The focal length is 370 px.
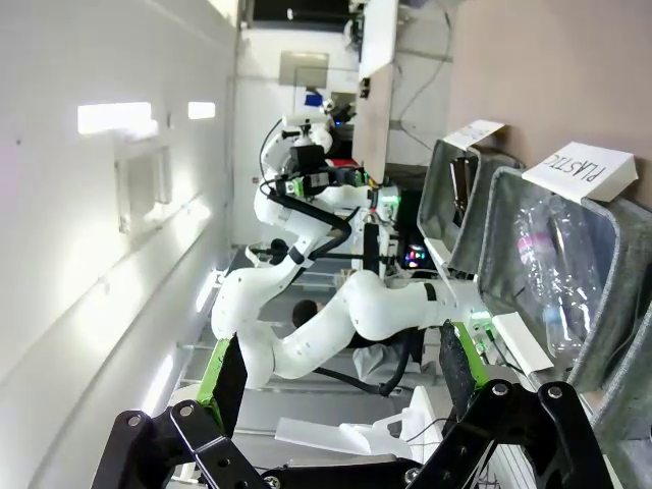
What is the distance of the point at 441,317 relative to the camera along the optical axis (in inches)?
34.24

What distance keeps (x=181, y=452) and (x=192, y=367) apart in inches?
148.95

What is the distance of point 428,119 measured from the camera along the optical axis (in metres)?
1.887

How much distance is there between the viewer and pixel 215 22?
3731 millimetres

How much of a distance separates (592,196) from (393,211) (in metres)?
1.480

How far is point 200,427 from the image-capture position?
0.086m

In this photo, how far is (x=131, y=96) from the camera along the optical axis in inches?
90.13

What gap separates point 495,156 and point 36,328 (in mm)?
2078

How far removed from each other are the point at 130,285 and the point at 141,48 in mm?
1826

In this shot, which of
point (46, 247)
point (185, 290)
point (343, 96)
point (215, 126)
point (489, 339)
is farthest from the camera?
point (343, 96)

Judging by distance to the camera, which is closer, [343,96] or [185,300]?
[185,300]

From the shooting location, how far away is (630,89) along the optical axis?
30.4 centimetres

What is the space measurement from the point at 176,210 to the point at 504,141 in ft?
10.715

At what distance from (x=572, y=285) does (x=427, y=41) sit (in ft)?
6.001

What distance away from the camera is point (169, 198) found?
3.125 m

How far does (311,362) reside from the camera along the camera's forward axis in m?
0.848

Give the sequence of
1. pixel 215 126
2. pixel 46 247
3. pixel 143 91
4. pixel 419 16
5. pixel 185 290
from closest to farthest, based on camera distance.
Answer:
1. pixel 46 247
2. pixel 419 16
3. pixel 143 91
4. pixel 185 290
5. pixel 215 126

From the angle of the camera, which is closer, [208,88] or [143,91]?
[143,91]

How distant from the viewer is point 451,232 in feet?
2.610

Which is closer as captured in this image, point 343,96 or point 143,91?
point 143,91

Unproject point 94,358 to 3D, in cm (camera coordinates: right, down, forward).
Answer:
(-152.7, 69.0, 198.4)

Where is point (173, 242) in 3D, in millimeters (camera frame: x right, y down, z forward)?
(-1486, -78, 3292)

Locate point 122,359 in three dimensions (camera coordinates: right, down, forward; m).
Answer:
(-1.539, 0.799, 2.365)
